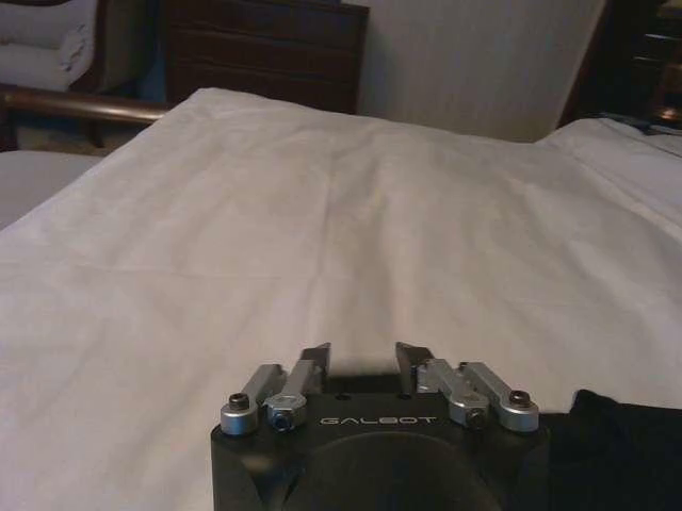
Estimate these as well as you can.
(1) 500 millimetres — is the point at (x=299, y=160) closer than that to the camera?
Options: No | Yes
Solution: No
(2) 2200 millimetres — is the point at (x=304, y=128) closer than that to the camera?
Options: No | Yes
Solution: Yes
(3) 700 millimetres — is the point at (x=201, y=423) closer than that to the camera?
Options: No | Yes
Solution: Yes
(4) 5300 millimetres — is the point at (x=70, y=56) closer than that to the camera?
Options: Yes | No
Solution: Yes
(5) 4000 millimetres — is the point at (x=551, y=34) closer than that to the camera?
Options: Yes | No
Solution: Yes
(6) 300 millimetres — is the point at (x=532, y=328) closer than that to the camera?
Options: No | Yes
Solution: No
